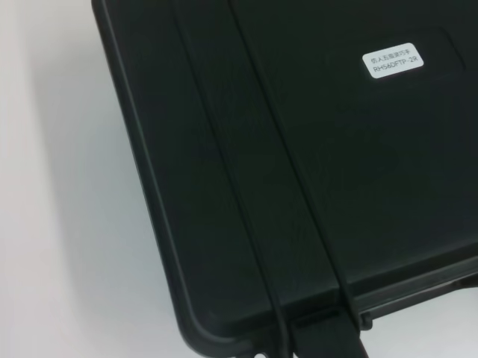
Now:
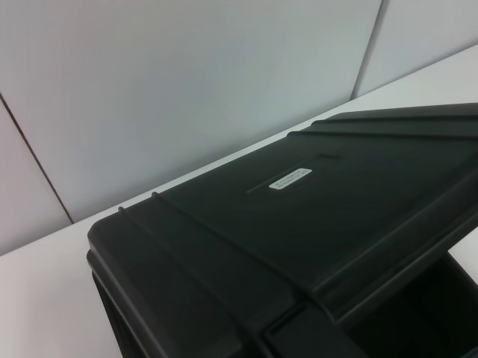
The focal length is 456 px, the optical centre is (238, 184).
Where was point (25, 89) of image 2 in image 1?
out of view
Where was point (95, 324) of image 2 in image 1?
[102, 99]
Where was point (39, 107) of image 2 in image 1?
out of view
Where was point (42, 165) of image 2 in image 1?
out of view
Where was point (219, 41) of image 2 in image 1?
out of view
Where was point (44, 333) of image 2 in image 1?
[35, 95]
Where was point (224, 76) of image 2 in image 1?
out of view
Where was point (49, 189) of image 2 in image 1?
out of view
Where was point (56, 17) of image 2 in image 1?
out of view
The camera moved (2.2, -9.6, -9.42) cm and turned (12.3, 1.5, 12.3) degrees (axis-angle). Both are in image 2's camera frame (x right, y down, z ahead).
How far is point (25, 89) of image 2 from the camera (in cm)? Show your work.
Match in image 1: out of view, so can't triangulate
Depth ≈ 35.0 cm
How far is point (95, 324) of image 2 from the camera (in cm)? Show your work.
Match in image 1: (102, 99)
Lens distortion: small
Without the rotation = (102, 99) rotated by (-12.3, -1.5, -12.3) degrees = (86, 229)
Parallax in y = 229 − 324 = -95 px
Pixels from centre = 229 − 184 = 45 px
Depth = (focal length × move down − pixels from centre × move ahead) ÷ parallax = (456 × (-9.6) − 45 × (-9.42)) ÷ (-95) = (-4377.6 − (-423.9)) ÷ (-95) = -3953.7 ÷ (-95) = 41.6 cm
